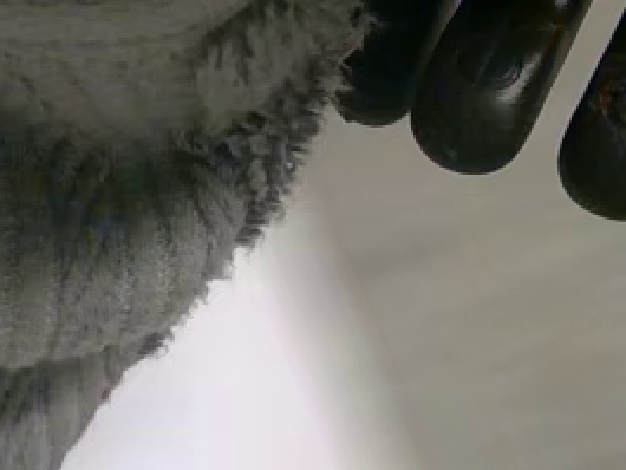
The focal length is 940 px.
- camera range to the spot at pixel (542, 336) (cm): 62.5
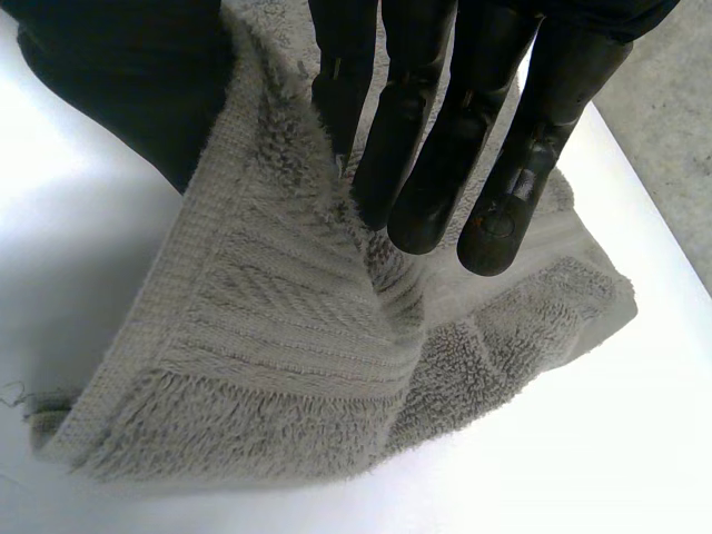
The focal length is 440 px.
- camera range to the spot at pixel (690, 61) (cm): 54.5
